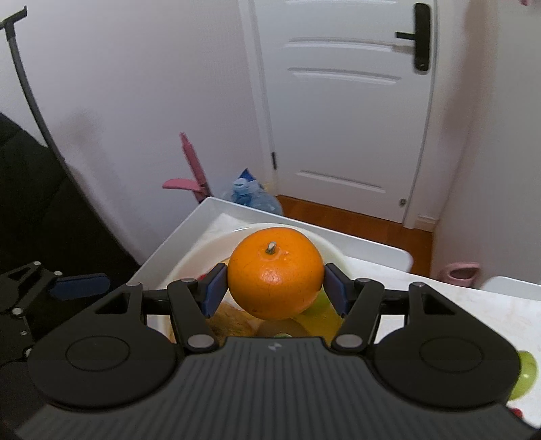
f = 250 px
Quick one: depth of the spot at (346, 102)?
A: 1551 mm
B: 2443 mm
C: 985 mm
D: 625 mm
C: 985 mm
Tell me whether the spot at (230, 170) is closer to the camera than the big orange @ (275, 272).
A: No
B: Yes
A: No
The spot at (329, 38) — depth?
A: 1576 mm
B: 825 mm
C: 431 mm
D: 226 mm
B: 825 mm
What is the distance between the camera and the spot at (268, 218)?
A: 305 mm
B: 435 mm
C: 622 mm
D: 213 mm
A: 305 mm
